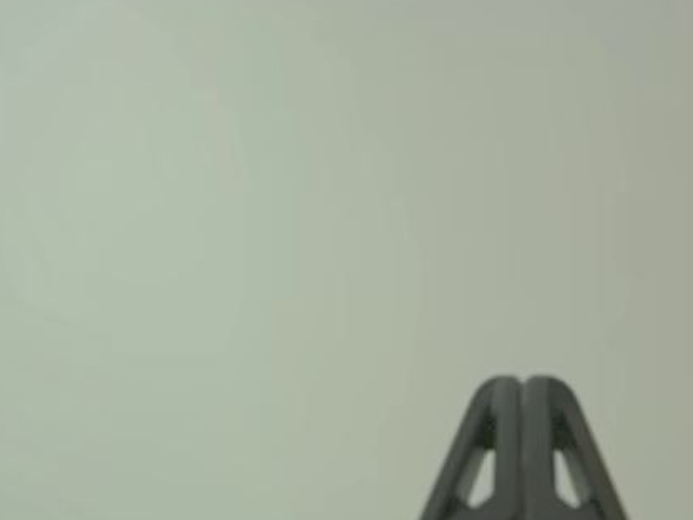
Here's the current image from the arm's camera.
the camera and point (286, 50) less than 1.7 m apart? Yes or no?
yes
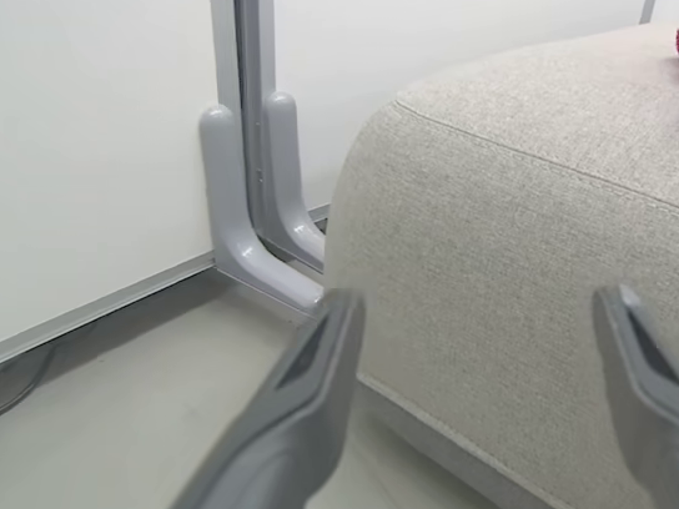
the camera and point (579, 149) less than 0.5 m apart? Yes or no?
yes
